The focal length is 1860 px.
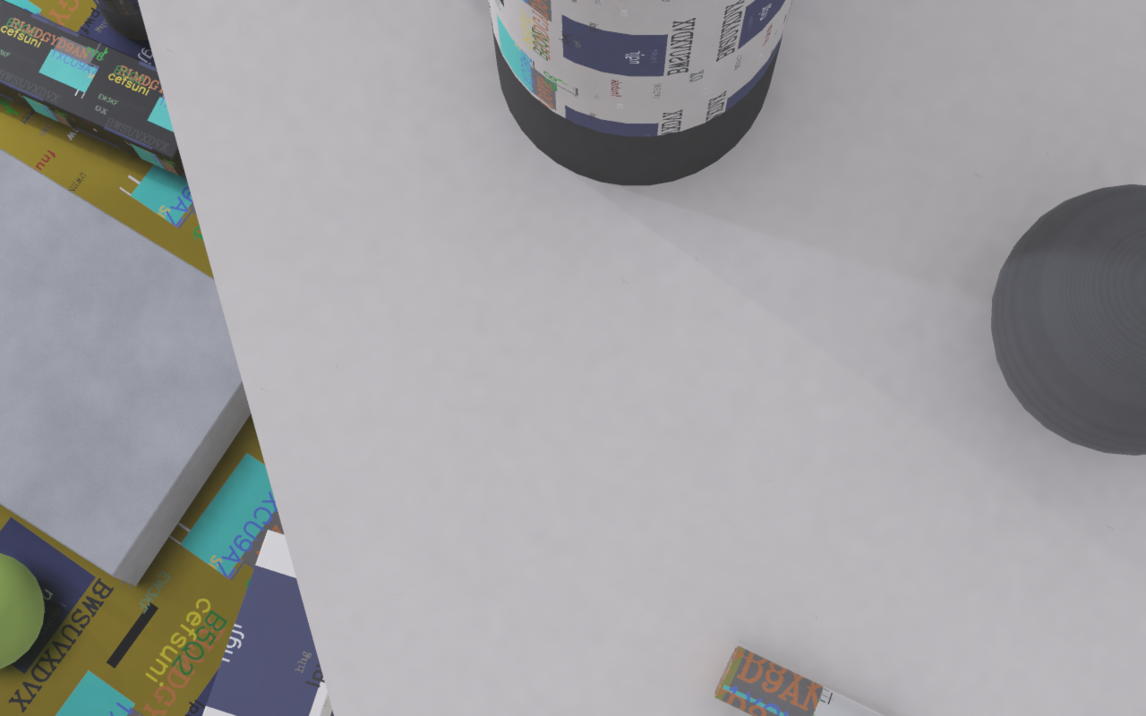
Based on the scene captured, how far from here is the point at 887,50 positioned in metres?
0.511

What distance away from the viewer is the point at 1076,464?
485mm

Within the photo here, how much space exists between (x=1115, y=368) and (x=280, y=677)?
0.671m

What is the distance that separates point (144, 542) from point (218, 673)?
10.2 cm

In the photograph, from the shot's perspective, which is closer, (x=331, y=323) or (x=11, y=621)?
(x=331, y=323)

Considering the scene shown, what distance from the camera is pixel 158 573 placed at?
110.6 centimetres

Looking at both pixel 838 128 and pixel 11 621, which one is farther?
pixel 11 621

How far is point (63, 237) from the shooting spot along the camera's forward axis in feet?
3.589

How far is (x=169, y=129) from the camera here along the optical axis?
1.128m

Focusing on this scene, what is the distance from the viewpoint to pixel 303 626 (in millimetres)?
1019

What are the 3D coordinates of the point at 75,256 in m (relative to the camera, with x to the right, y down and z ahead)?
(-0.292, -0.060, 1.091)

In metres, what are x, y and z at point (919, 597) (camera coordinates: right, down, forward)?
(0.089, 0.062, 0.478)

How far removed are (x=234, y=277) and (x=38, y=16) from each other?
714 millimetres

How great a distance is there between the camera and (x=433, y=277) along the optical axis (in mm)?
498

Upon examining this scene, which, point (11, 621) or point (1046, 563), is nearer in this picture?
point (1046, 563)

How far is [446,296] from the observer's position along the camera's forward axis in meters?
0.497

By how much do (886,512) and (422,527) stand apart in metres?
0.121

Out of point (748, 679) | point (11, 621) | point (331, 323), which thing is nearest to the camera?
point (748, 679)

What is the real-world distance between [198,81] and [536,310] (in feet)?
0.373

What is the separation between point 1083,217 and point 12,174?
2.640 ft

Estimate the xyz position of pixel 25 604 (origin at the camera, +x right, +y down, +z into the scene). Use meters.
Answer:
(-0.310, 0.140, 1.054)

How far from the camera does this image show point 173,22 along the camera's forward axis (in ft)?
1.689

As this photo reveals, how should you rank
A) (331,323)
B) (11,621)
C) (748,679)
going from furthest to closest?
(11,621) > (331,323) > (748,679)
